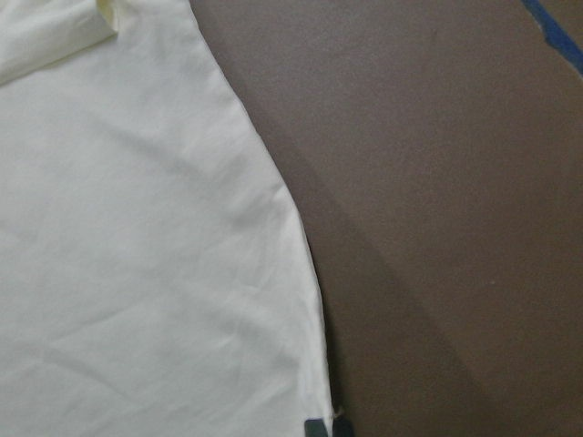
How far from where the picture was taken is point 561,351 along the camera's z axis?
0.169m

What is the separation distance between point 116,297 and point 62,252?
44mm

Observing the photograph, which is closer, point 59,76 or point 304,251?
point 304,251

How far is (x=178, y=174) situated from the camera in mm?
226

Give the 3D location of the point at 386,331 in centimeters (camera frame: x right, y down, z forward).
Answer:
(4.1, 5.0, 18.5)

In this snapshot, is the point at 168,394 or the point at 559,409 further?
the point at 168,394

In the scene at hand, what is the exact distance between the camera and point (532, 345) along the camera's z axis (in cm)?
17.2

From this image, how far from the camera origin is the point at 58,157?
0.247 metres

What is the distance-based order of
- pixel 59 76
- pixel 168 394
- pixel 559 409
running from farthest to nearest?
pixel 59 76 > pixel 168 394 > pixel 559 409

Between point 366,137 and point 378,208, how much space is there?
37 mm

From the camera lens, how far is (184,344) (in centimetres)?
20.4

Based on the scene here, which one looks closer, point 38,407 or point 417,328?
point 417,328

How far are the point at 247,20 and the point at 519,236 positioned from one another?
7.18 inches

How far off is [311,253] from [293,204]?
0.026m

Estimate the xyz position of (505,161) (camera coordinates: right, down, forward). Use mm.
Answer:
(96, -25, 191)

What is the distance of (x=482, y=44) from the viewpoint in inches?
8.10

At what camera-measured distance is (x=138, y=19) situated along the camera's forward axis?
0.258m

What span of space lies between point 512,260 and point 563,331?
3.4 cm

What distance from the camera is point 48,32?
26.4cm

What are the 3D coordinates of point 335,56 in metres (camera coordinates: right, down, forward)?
(0.023, -0.085, 0.222)

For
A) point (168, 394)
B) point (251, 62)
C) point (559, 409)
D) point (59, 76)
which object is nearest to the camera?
point (559, 409)

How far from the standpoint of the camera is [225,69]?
236 millimetres

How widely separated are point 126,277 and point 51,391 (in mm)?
68
